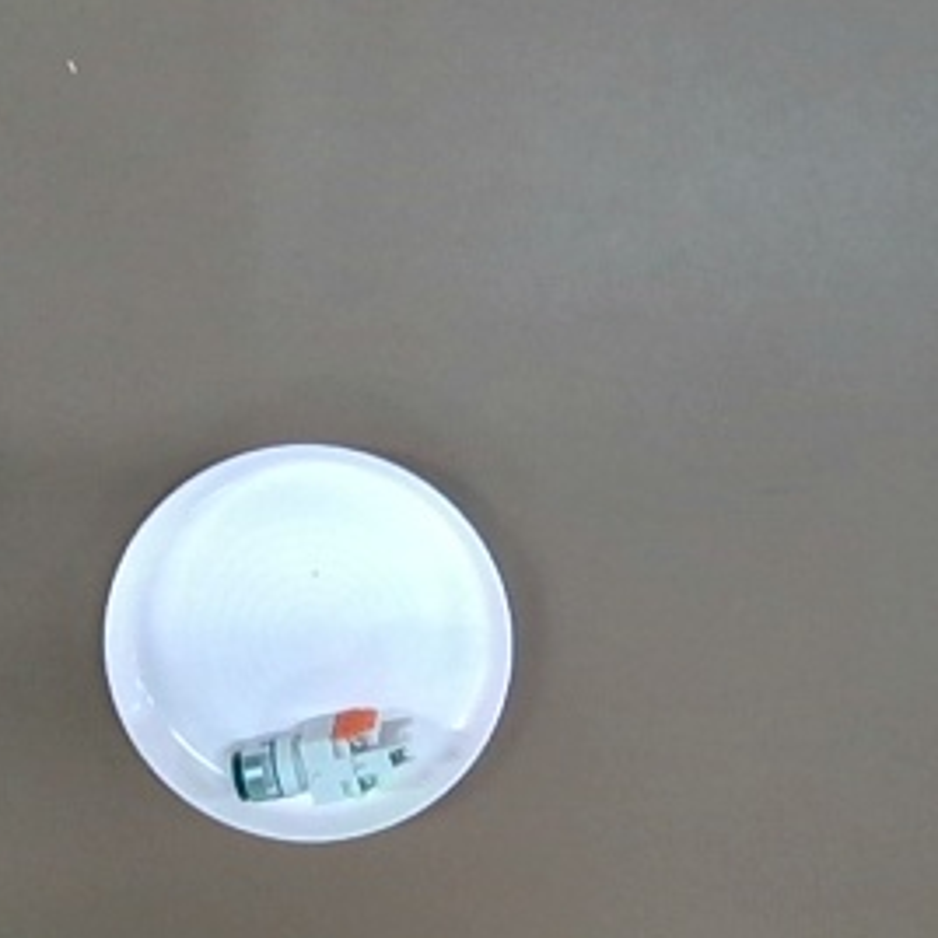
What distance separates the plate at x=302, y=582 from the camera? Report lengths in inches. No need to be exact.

About 25 inches

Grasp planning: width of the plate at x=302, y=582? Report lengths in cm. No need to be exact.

About 18 centimeters

